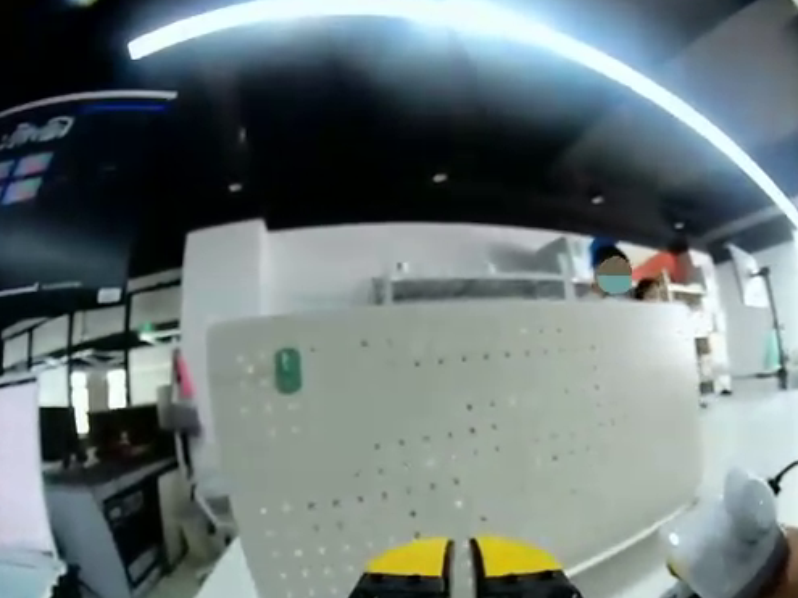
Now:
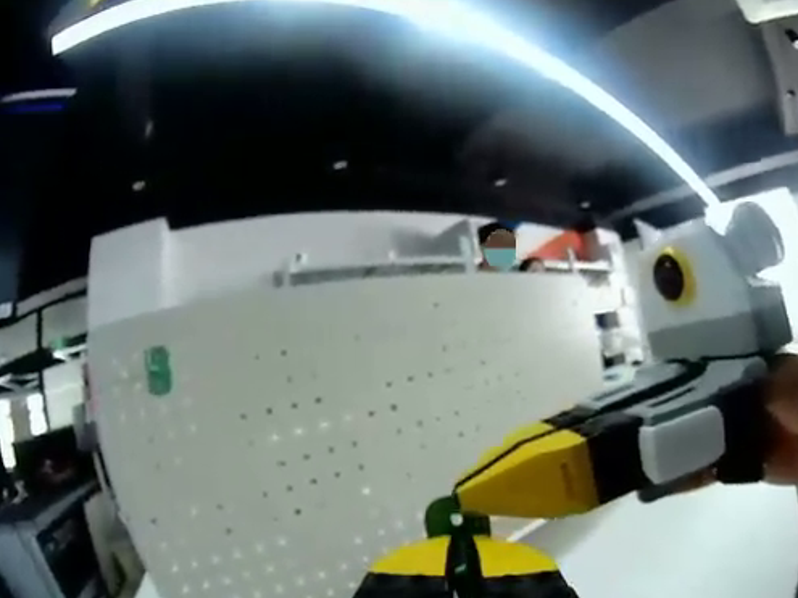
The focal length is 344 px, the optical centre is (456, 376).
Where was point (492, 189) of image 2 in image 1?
[589, 206]
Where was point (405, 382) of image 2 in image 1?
[509, 402]
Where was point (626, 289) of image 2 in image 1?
[717, 314]
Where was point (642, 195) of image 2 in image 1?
[733, 216]
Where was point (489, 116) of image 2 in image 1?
[582, 133]
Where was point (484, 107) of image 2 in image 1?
[577, 124]
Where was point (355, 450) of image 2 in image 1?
[463, 462]
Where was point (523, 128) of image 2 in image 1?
[616, 145]
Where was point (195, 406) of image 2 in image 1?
[315, 409]
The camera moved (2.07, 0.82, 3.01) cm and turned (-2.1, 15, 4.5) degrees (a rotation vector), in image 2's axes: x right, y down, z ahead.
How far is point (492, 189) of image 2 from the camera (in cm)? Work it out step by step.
In image 1: (589, 206)
Lens distortion: too large to triangulate
Depth by eye ≈ 303.5 cm
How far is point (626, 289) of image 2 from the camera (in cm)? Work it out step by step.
In image 1: (717, 314)
Lens distortion: too large to triangulate
Depth by eye ≈ 440.8 cm
